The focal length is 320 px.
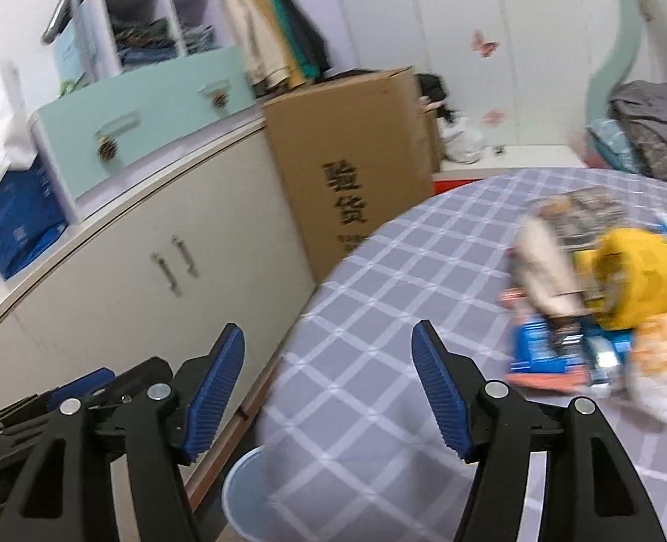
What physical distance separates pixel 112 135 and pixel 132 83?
0.503 feet

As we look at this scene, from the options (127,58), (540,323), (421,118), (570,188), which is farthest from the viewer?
(421,118)

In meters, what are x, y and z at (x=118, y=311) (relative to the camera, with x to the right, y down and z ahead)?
(-0.457, 0.096, 0.582)

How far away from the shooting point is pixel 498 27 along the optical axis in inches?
38.31

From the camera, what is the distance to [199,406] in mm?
73

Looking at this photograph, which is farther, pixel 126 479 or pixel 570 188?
pixel 126 479

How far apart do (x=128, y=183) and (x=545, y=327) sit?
33.73 inches

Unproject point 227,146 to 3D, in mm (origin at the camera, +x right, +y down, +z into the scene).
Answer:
(-301, -349, 835)

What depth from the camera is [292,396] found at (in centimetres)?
20.3

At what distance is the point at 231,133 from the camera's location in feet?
2.992

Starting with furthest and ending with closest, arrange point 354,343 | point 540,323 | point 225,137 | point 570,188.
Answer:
point 225,137, point 570,188, point 354,343, point 540,323

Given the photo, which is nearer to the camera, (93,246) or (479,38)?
(93,246)

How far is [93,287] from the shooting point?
522 millimetres

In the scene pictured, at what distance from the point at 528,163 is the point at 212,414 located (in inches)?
55.06

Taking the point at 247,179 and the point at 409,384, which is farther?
the point at 247,179

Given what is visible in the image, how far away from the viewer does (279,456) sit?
0.168 metres

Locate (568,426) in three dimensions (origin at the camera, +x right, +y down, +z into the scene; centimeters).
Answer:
(6.0, 4.1, 6.0)

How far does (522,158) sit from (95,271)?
1506 mm

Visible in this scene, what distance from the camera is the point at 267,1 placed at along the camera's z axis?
2.878 feet

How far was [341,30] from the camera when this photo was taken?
1181 mm

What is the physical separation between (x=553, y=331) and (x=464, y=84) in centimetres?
144.4

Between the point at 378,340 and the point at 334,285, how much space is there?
8.0cm

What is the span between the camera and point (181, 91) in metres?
0.753
